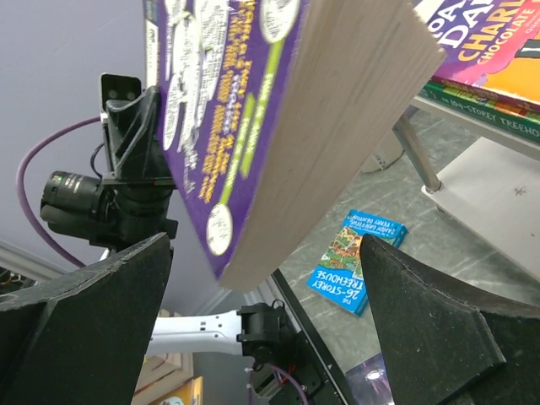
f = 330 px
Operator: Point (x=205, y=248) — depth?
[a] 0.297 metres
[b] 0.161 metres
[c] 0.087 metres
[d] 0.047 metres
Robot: b
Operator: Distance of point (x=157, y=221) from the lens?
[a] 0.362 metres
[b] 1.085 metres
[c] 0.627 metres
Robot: a
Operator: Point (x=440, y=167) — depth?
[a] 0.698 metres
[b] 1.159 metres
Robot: a
